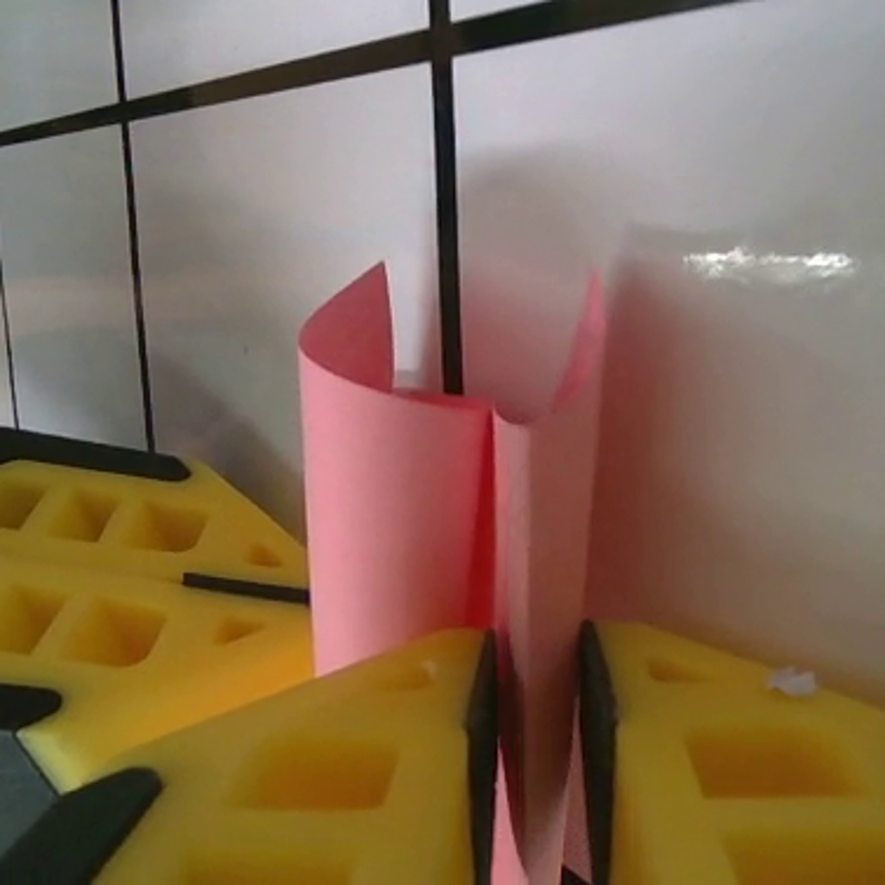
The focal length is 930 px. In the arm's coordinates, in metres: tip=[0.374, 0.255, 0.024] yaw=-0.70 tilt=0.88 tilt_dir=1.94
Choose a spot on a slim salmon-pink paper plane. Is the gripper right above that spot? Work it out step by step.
Slim salmon-pink paper plane: pixel (444, 508)
Going straight down, the gripper lands at: (540, 673)
Error right in the image ≈ -0.005 m
Error up in the image ≈ 0.018 m
Image right, in the arm's axes = (cos(yaw), sin(yaw)) = (cos(-0.70), sin(-0.70)) = (0.765, -0.644)
Image up, in the arm's axes = (-sin(yaw), cos(yaw)) = (0.644, 0.765)
Move = error right × image right + error up × image up = -0.005 × (0.765, -0.644) + 0.018 × (0.644, 0.765) = (0.008, 0.017) m
Goal = tip + move = (0.374, 0.255) + (0.008, 0.017) = (0.382, 0.272) m
Distance to move = √(0.008² + 0.017²) = 0.019 m
Lined up (within 0.02 m)? 0.019 < 0.02, so yes
